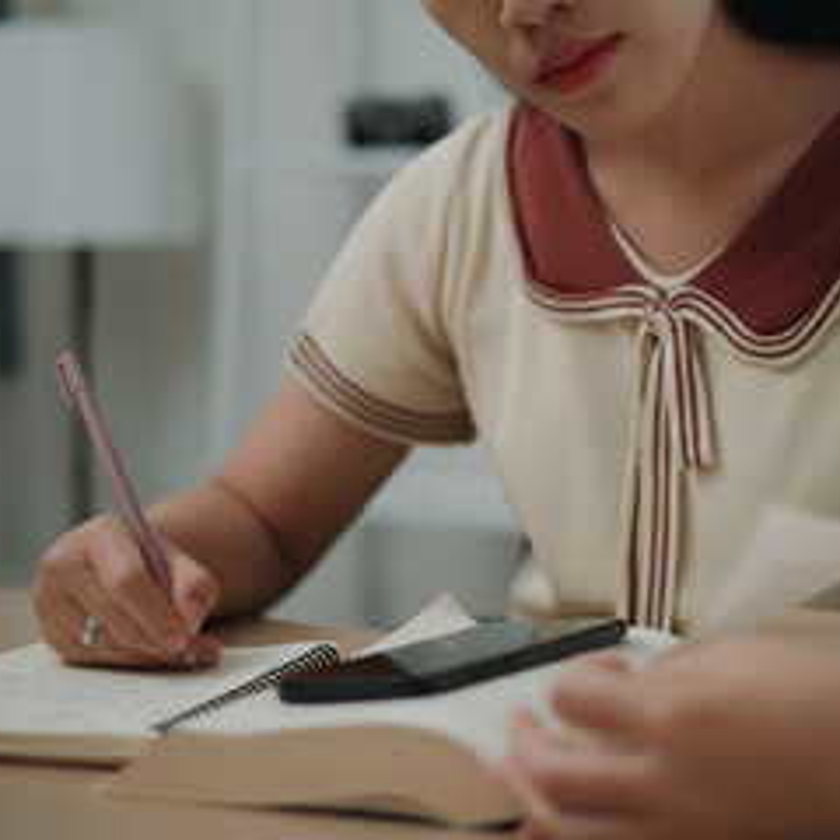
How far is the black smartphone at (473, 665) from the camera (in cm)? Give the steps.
Opposite edges: (296, 702), (608, 619)
Real size parallel to the image plane ≈ 14.9 cm
Apparent size = √((608 - 296)² + (702 - 619)²) = 323 px
Focal length ≈ 1710 px
Depth = focal length · real size / apparent size = 1710 · 14.9 / 323 = 78.9 cm
